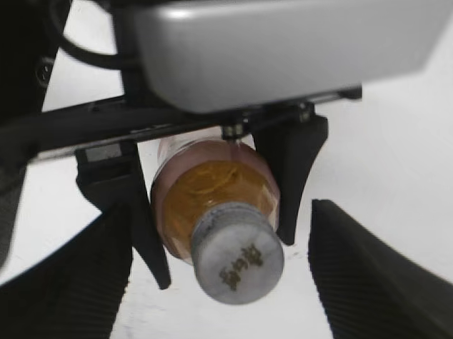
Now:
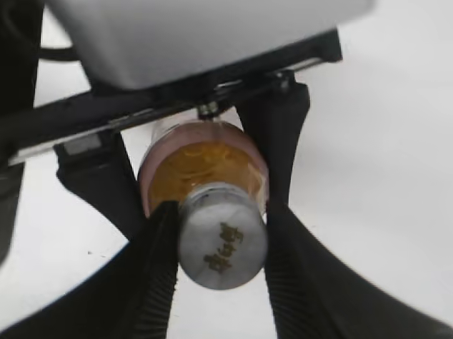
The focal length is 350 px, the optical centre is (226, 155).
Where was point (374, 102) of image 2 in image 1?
[370, 151]
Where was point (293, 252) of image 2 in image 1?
on the gripper
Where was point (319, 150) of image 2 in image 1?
[310, 187]
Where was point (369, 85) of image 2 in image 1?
[368, 134]
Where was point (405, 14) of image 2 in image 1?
[412, 76]
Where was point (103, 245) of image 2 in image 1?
hidden
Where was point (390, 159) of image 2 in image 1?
[374, 208]
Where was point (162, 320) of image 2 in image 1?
on the gripper
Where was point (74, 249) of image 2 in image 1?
[52, 239]
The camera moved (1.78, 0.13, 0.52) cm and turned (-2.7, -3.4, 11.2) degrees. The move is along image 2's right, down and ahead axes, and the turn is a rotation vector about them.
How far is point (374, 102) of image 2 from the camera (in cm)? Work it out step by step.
Same point in image 1: (370, 151)
Lens distortion: small
Corrected for the turn = (370, 151) rotated by (2.7, 3.4, -11.2) degrees = (390, 103)
Disparity in x = 390 − 374 = 16 px
Pixels from centre = 390 − 226 = 164 px
Depth = (focal length × move right − pixels from centre × move ahead) ÷ disparity = (350 × 1.78 − 164 × 0.52) ÷ 16 = (623 − 85.28) ÷ 16 = 537.72 ÷ 16 = 33.6 cm
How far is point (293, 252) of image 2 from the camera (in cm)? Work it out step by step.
Same point in image 1: it moves with the camera, so can't triangulate
Estimated depth ≈ 8.5 cm
